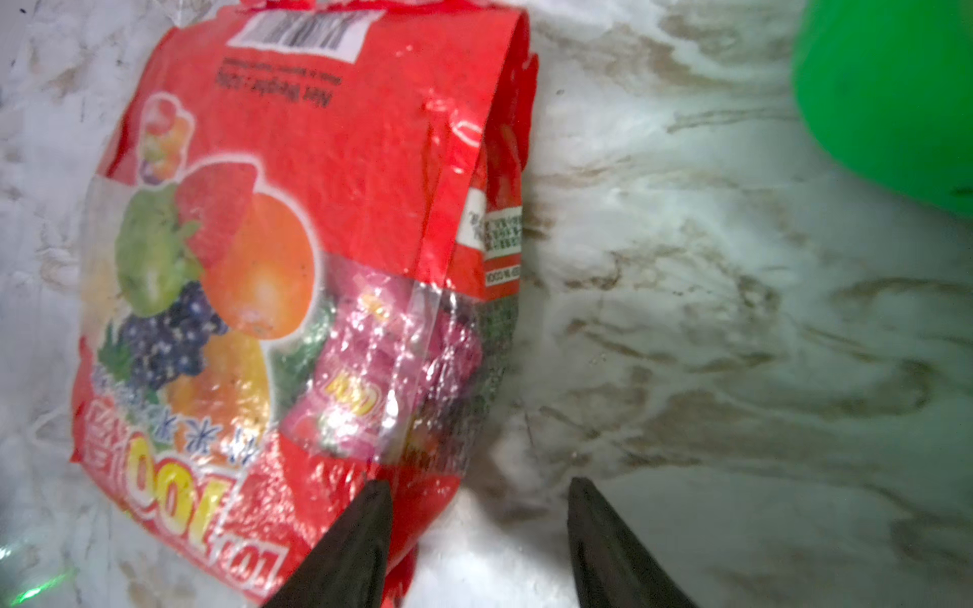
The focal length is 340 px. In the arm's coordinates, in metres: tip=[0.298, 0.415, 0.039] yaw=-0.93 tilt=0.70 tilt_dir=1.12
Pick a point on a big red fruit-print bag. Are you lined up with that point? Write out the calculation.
Big red fruit-print bag: pixel (302, 269)
Where the gripper would land if lowered straight down: (502, 475)
Offset right in the image ≈ -0.039 m
Offset up in the image ≈ 0.056 m
Image right, in the arm's axes = (cos(yaw), sin(yaw)) = (cos(-0.93), sin(-0.93)) = (0.598, -0.802)
Image up, in the arm's axes = (-sin(yaw), cos(yaw)) = (0.802, 0.598)
Move = offset right * image right + offset up * image up = -0.039 * (0.598, -0.802) + 0.056 * (0.802, 0.598) = (0.022, 0.065) m
Goal = tip + move = (0.298, 0.415) + (0.022, 0.065) = (0.320, 0.480) m
Length of the move = sqrt(0.022^2 + 0.065^2) = 0.069 m
Lined up (within 0.02 m)? 0.069 >= 0.02, so no
